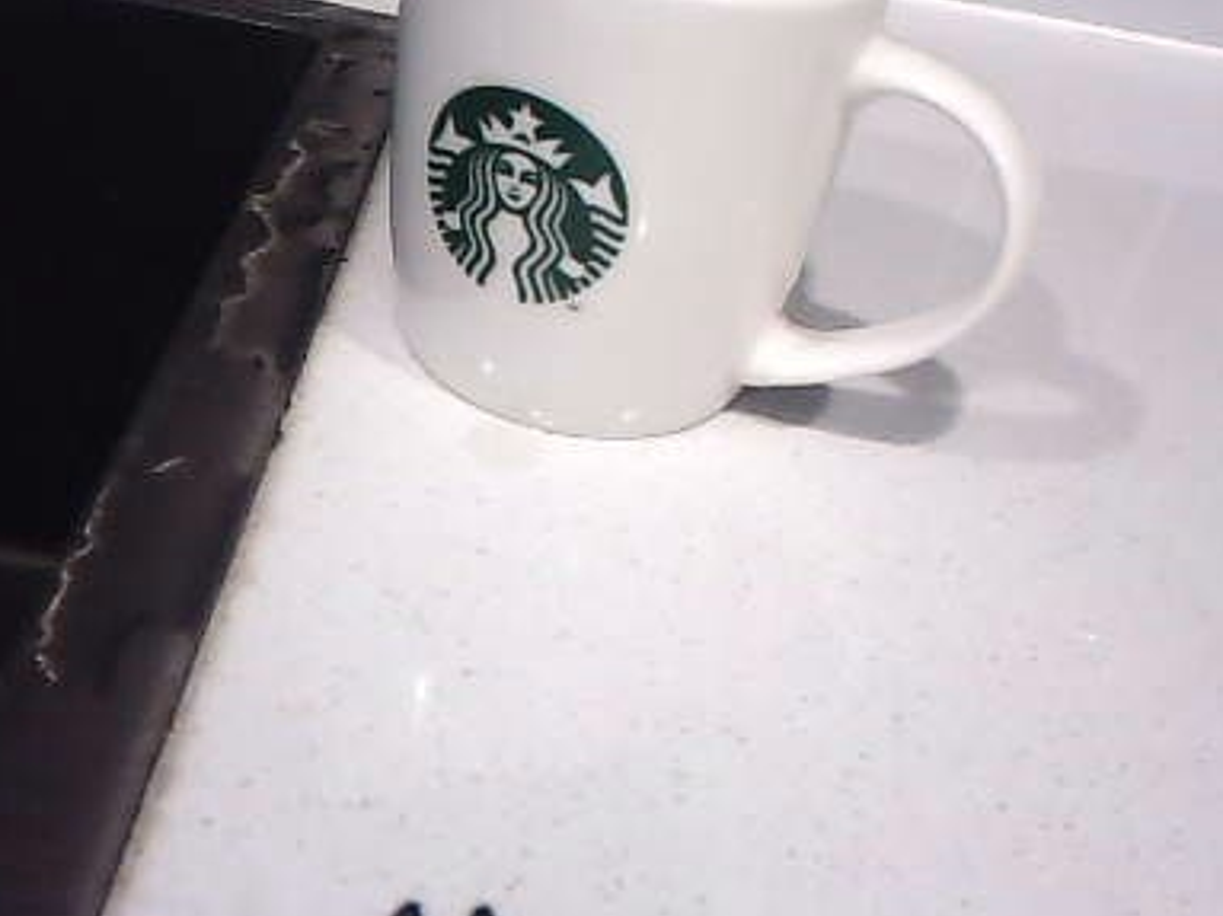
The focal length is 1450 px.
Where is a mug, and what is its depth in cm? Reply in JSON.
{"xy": [646, 46], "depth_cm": 22.7}
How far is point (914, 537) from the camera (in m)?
0.27
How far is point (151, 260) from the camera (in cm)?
43.6
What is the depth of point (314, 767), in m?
0.20
